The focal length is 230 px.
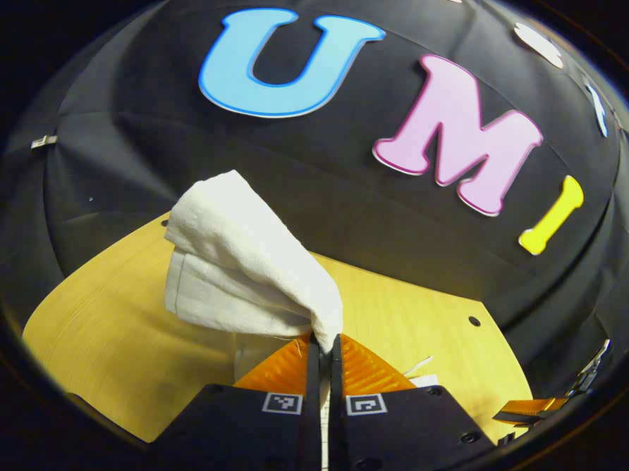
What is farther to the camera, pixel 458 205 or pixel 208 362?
pixel 458 205

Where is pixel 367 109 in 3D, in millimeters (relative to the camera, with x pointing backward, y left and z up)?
(-322, -87, 246)

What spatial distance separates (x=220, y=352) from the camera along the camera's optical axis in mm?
277

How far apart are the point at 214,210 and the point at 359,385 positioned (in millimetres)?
120

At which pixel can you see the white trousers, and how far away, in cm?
[243, 272], 12.3 cm

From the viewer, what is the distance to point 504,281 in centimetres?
58.3

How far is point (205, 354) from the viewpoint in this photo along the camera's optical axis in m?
0.263

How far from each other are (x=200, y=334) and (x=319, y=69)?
1.703 feet

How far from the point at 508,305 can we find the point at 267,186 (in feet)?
3.538

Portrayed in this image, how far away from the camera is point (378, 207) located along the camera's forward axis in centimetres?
45.9

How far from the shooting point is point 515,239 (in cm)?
45.3

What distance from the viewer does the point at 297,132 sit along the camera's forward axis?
367 mm

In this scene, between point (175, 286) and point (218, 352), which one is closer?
point (175, 286)

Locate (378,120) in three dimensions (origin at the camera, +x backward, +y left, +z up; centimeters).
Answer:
(-33.4, -10.8, 22.8)

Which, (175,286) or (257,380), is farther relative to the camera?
(175,286)

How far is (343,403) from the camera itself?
6.1cm

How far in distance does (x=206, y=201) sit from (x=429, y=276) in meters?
0.650

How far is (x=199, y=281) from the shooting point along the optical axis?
0.119 meters

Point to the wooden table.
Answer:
[108, 329]
